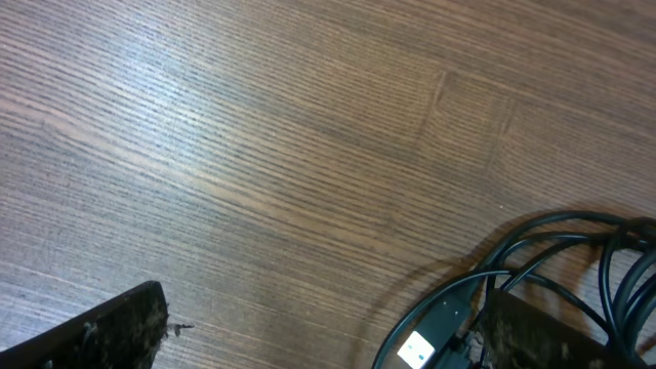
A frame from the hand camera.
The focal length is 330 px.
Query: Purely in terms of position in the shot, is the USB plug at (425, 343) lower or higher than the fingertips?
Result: Lower.
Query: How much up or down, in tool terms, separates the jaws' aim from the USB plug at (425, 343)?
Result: Down 5.8 centimetres.
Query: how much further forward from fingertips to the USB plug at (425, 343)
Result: 3.2 centimetres.
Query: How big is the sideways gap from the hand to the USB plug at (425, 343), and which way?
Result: Right 4.5 centimetres.
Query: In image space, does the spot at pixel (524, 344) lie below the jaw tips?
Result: Yes.
